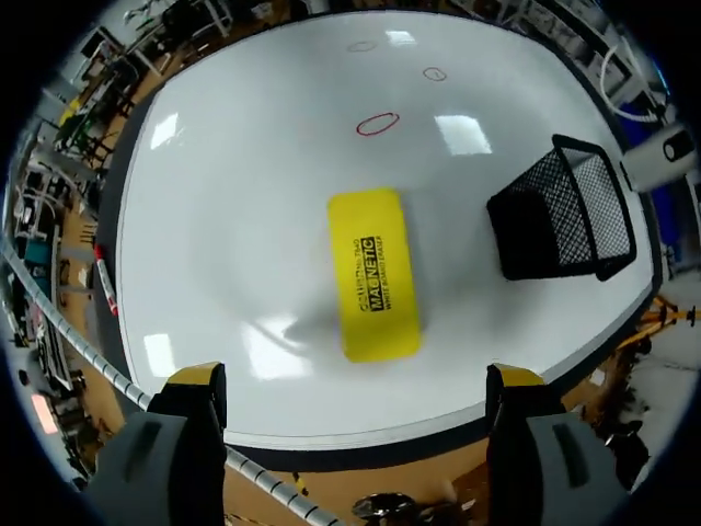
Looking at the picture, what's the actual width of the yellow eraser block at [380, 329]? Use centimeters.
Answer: 4.7 cm
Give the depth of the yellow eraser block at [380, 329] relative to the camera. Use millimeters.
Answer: 139 mm
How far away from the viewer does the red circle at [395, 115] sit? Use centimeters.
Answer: 18.0 cm
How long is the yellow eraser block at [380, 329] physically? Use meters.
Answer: 0.110 m
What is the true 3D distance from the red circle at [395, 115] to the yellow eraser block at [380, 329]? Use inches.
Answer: 7.3 in
